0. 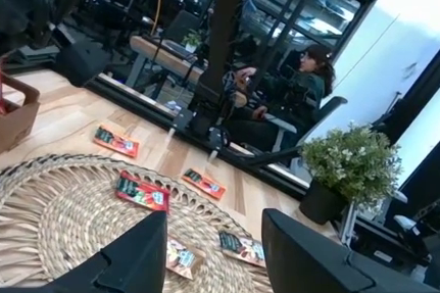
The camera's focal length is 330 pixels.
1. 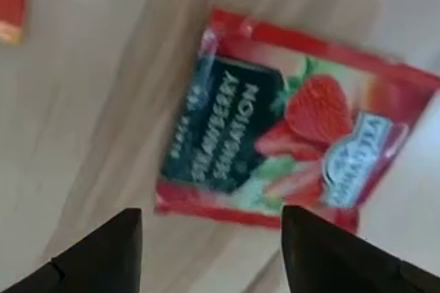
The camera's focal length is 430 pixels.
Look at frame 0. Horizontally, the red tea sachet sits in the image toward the left.
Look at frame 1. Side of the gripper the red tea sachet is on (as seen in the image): right
